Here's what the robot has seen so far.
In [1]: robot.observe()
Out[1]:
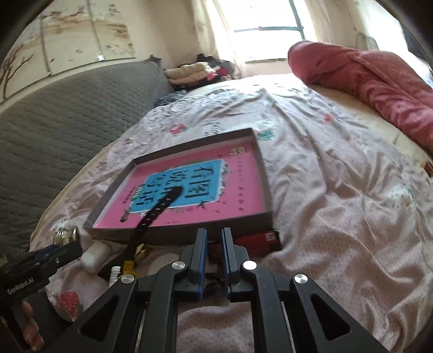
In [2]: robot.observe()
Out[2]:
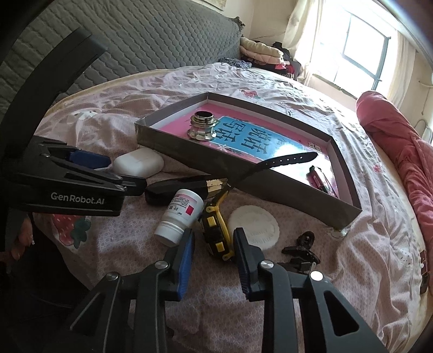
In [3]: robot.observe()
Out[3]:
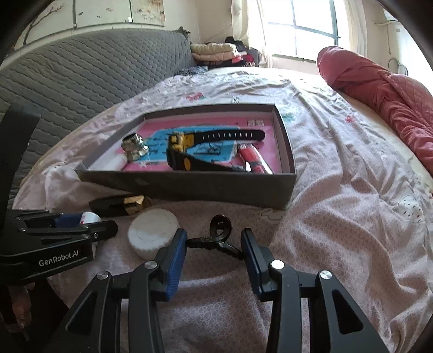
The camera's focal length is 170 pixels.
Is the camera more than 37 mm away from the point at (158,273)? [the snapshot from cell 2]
Yes
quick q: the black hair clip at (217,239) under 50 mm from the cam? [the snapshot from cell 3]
No
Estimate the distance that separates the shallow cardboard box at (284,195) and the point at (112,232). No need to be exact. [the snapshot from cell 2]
Around 171 mm.
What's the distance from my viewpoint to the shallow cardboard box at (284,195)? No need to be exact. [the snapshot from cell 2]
162 mm, roughly.
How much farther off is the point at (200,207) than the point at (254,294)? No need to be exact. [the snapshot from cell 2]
About 71 mm further away.
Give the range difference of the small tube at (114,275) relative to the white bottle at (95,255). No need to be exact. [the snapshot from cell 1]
-41 mm, approximately.
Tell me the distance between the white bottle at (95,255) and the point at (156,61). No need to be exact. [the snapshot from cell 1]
Around 2060 mm.
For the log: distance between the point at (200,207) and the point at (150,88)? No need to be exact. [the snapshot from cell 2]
That's roughly 464 mm.
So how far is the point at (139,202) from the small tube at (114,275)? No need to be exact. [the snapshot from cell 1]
Around 149 mm, point to point.
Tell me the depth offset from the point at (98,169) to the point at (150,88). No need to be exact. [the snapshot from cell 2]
About 251 mm.
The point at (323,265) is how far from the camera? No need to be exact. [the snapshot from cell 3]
95 mm or so.
